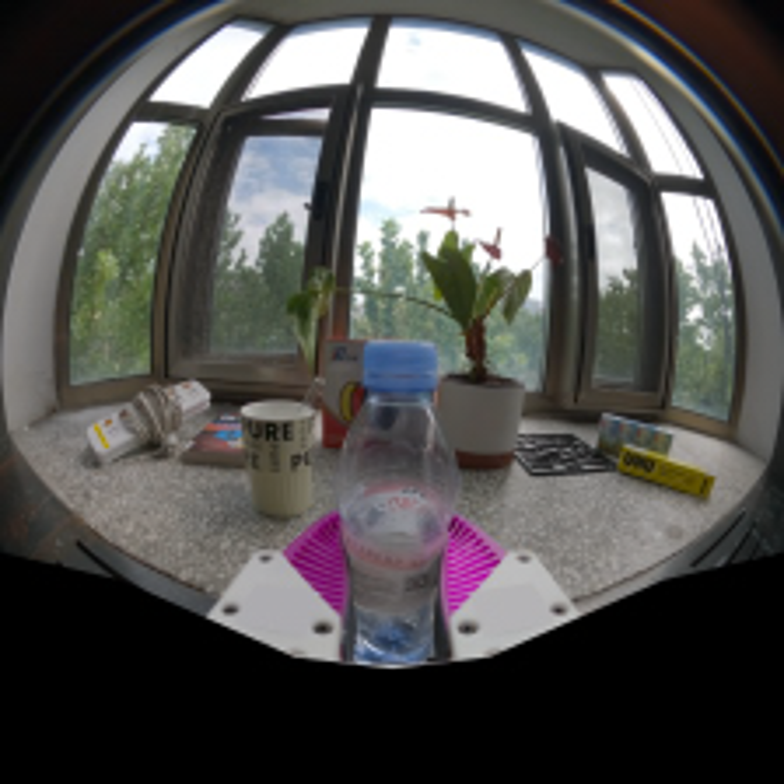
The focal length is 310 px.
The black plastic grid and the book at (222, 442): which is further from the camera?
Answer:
The black plastic grid
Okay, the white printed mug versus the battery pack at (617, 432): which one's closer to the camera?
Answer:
The white printed mug
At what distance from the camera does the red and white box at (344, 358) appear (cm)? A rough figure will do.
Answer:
Approx. 56cm
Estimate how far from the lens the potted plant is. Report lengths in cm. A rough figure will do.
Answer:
Approx. 50cm
